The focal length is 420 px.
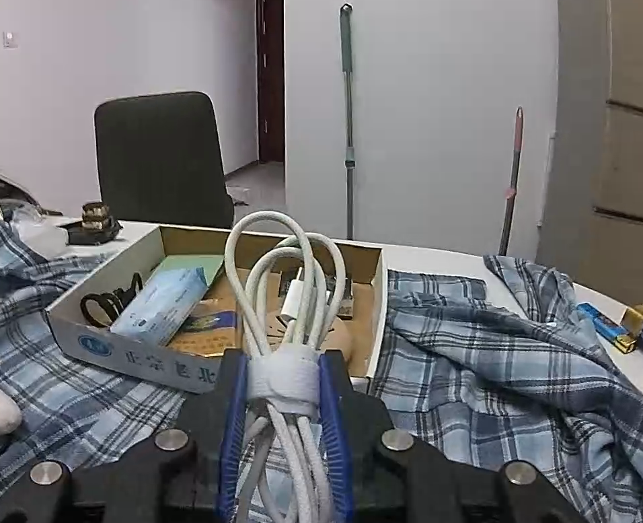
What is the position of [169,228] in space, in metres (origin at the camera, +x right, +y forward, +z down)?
(-0.161, 0.416, -0.035)

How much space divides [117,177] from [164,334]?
1.00 metres

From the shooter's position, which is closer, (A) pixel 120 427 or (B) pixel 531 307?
(A) pixel 120 427

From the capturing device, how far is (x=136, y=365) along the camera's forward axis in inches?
10.10

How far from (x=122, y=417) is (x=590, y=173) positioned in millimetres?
1061

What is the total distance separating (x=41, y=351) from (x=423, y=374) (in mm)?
306

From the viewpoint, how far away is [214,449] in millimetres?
77

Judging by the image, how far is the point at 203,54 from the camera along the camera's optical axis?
295.1 centimetres

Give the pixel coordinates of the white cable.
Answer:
(286, 336)

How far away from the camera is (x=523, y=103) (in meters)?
1.18

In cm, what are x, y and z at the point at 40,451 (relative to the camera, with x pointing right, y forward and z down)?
(-16.3, 18.4, 11.5)

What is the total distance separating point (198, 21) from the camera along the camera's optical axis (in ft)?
9.10

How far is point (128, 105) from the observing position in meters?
0.98

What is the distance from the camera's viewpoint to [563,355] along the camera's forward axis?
0.24 m

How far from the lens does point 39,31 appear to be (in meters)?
1.44

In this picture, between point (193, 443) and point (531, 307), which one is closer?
point (193, 443)

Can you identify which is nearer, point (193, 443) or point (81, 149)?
point (193, 443)

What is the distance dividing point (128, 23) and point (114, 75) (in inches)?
14.82
